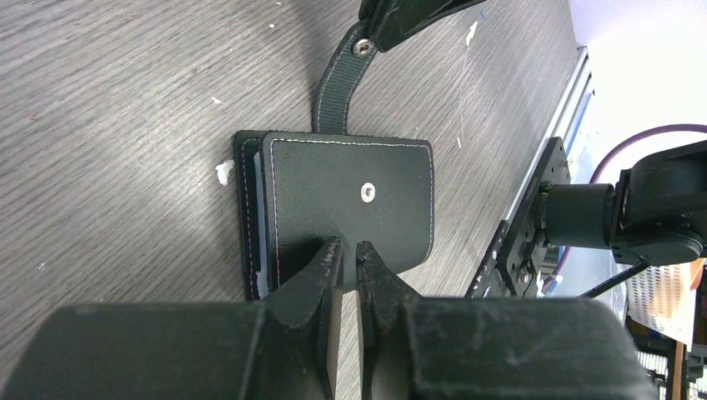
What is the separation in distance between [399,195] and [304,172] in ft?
0.191

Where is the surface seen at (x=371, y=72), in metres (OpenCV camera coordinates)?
(0.010, -0.073, 0.200)

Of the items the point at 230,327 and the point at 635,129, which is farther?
the point at 635,129

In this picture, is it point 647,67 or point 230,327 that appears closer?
point 230,327

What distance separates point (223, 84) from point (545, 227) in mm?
324

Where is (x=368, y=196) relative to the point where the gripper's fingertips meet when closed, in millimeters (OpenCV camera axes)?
(9, -21, 13)

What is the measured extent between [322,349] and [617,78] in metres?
0.644

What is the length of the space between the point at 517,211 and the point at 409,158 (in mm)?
210

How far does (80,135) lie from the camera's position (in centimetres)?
10.9

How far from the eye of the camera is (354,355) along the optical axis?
19.4 centimetres

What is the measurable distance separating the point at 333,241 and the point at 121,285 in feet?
0.238

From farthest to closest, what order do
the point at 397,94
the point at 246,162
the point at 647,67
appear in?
the point at 647,67 > the point at 397,94 > the point at 246,162

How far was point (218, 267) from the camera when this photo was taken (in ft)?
0.460

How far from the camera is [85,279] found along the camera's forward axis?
0.110 meters

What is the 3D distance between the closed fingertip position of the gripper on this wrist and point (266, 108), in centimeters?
6.8

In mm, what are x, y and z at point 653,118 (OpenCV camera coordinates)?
(455, -127, 540)

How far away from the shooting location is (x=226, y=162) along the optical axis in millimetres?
142

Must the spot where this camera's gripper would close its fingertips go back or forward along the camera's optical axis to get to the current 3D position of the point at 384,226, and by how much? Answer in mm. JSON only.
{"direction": "forward", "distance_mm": 22}

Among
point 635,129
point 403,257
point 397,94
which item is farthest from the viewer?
point 635,129

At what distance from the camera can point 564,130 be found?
447 mm

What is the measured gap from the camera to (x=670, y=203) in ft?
0.876

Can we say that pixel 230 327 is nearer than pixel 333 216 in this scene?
Yes

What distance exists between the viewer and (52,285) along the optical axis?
10.5 centimetres

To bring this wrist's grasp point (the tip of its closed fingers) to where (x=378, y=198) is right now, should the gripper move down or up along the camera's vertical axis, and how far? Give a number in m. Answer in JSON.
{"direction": "up", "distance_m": 0.020}

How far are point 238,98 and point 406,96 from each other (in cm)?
11.3

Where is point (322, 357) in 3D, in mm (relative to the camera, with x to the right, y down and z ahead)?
(-6, 30, 69)

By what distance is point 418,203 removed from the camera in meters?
0.190
